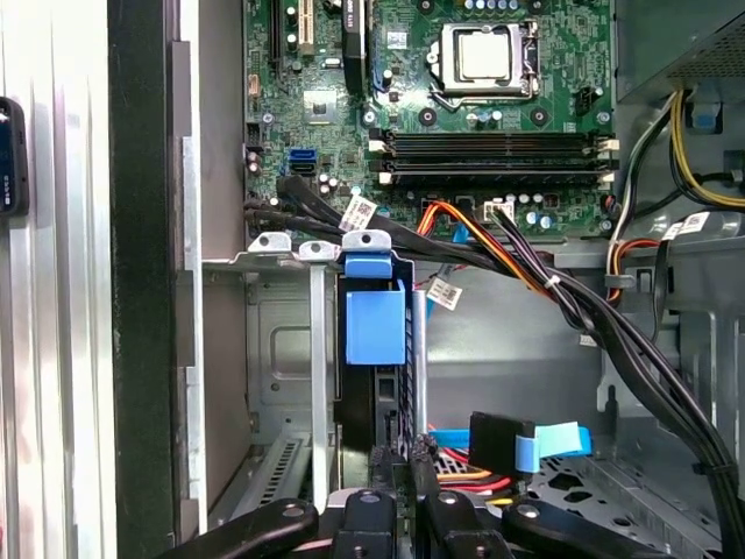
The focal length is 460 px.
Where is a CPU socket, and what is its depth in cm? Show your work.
Pixel: (480, 61)
Opposite edges: (427, 63), (537, 59)
Apparent size = √((537 − 427)² + (63 − 59)²) = 110 px
Real size ≈ 7.3 cm
Depth = focal length × real size ÷ apparent size = 460 × 7.3 ÷ 110 = 30.5 cm
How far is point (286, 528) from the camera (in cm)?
9.8
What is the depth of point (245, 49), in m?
0.300
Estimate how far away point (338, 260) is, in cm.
16.5
